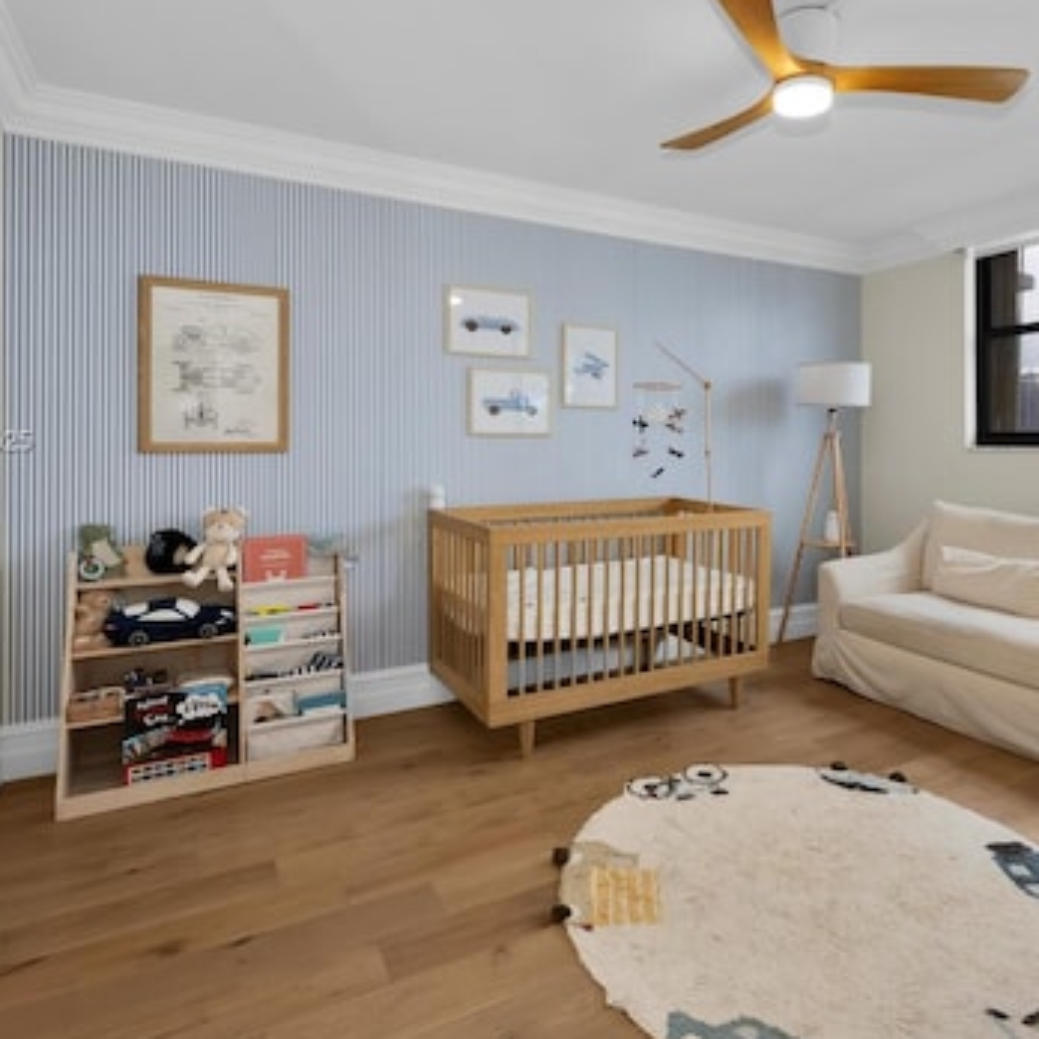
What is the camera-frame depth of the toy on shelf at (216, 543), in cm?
263.0
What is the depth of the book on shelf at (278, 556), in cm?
275.0
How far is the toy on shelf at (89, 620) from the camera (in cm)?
249.4
